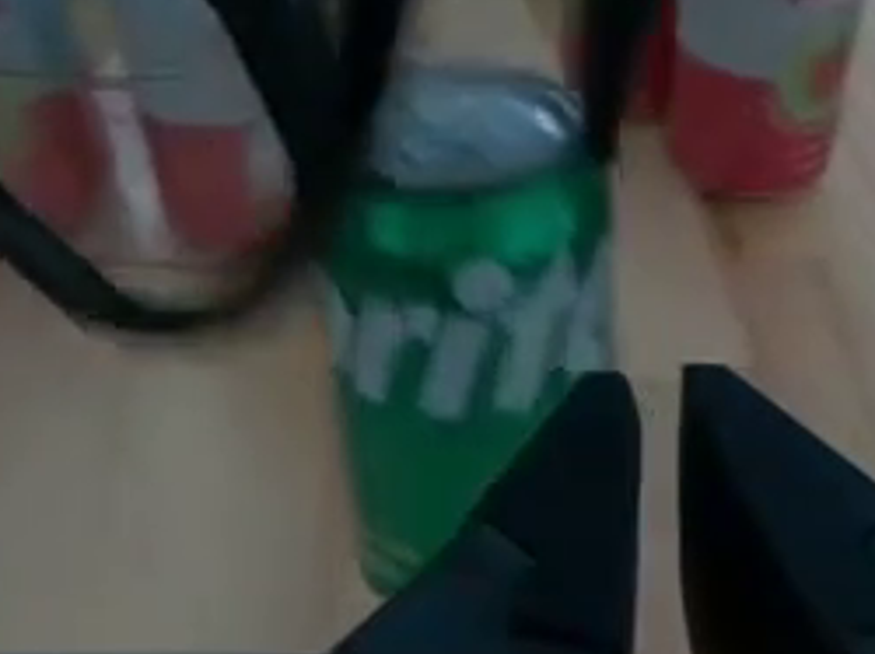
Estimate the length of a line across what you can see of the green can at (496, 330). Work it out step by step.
Real size ≈ 6.0 cm
Edges: (330, 330), (610, 330)
Apparent size = 610 - 330 = 280 px
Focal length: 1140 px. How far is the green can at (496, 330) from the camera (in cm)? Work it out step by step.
Depth = focal length × real size / apparent size = 1140 × 6.0 / 280 = 24.4 cm
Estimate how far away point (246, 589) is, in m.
0.313
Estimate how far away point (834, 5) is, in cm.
38.2
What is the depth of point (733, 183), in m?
0.428
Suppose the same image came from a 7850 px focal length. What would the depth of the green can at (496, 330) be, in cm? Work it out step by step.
Depth = focal length × real size / apparent size = 7850 × 6.0 / 280 = 168.2 cm
